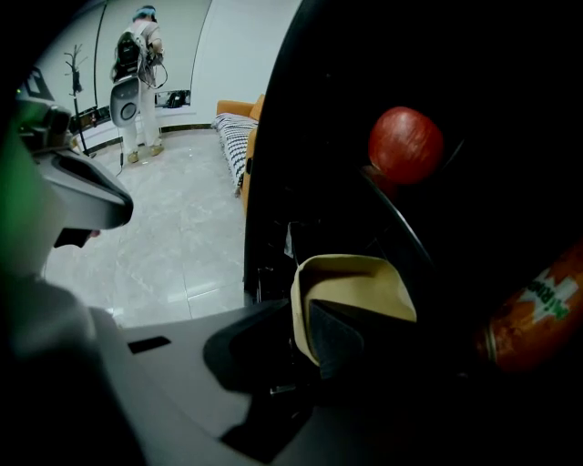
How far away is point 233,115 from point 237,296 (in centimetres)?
177.6

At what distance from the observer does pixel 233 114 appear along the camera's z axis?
1223mm

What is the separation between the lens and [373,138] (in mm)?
107

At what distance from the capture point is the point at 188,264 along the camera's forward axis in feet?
1.743

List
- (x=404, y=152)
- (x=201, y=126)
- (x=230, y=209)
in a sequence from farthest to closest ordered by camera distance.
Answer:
(x=201, y=126)
(x=230, y=209)
(x=404, y=152)

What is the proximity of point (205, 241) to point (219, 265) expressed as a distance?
0.523ft

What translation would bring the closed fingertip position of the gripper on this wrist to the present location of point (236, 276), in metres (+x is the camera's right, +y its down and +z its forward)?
(-0.258, 0.149, 0.472)

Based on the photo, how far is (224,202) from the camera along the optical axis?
0.844 meters

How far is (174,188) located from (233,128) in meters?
0.625

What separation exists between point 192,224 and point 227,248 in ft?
0.860

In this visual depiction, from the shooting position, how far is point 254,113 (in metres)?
1.232

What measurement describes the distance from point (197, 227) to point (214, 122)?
4.324 feet

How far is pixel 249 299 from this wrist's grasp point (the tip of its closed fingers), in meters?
0.450

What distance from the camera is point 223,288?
20.73 inches

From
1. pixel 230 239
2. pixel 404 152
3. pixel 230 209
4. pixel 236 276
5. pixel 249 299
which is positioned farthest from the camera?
pixel 230 209

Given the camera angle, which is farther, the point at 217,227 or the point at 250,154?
the point at 217,227

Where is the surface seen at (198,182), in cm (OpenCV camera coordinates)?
(-74.3, -38.0, 89.3)

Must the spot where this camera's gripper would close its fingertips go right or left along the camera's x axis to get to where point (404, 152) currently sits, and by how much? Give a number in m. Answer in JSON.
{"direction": "right", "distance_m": 0.097}

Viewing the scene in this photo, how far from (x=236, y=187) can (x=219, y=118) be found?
4.154 ft

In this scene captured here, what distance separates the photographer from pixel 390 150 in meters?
0.095

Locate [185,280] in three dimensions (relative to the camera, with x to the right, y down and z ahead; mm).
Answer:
(-474, 213, 483)

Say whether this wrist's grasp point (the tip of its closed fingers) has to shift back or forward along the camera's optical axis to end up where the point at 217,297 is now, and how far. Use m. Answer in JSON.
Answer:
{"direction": "forward", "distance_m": 0.387}

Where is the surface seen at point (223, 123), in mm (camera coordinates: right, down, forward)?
(-622, -950, 934)

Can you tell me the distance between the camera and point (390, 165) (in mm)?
101

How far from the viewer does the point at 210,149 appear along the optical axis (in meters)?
1.297

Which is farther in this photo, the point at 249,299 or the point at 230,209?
the point at 230,209

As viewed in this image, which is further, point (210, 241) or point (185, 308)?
point (210, 241)
